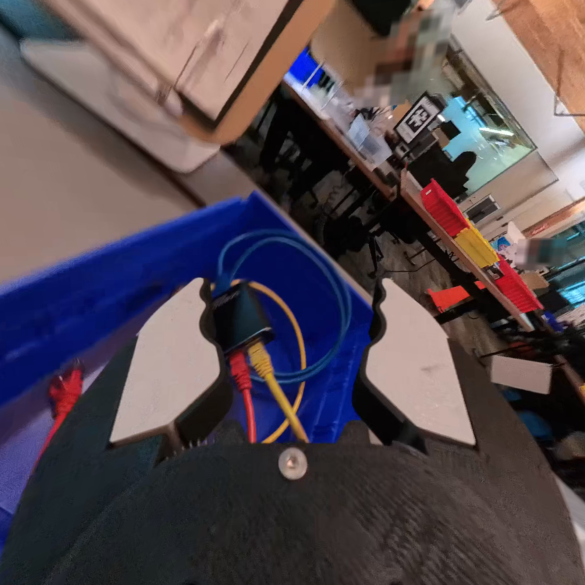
> The surface at (271, 377) and the surface at (397, 541): distance (millimeters)?
Looks like 129 millimeters.
> Which object lies further away from the lens, the surface at (37, 194) or the surface at (397, 541)?
Probably the surface at (37, 194).
> Is the surface at (520, 63) in front of the surface at (102, 334), as seen from the camera? Return a boolean.
False
> Distance of the surface at (580, 331) from the lens (millimeters)?
Maybe 2836 millimeters.
> Report the depth value at the surface at (324, 390). Give it in millimeters.
It's 256 millimeters away.
